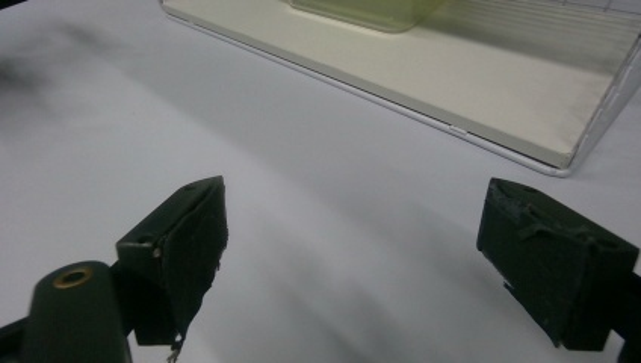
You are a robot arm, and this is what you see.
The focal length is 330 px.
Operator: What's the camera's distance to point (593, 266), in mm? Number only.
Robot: 61
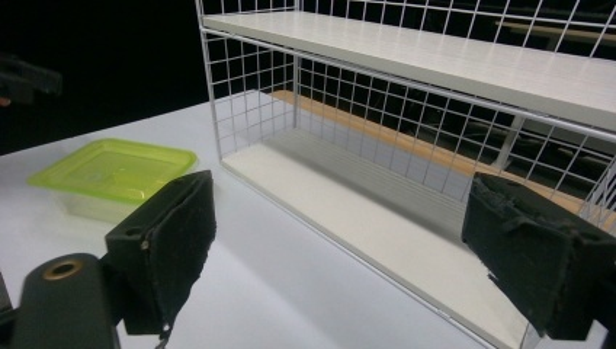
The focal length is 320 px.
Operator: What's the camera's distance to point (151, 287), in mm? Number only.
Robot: 67
